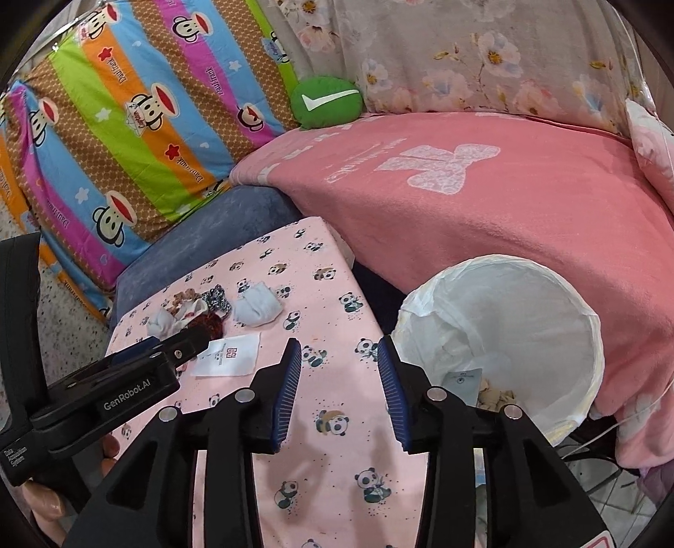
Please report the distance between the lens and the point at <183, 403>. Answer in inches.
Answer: 11.7
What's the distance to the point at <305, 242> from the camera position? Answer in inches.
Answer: 19.2
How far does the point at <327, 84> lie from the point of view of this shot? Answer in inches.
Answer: 39.5
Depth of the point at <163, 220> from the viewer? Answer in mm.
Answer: 882
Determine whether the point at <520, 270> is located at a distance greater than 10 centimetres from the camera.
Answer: yes
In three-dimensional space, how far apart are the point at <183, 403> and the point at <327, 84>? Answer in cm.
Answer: 135.5
